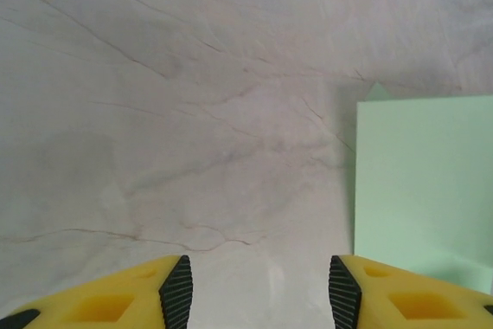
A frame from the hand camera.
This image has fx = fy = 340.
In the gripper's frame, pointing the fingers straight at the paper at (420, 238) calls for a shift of 9.8 centimetres right and 6.8 centimetres down.
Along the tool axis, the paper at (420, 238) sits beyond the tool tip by 8.9 centimetres.
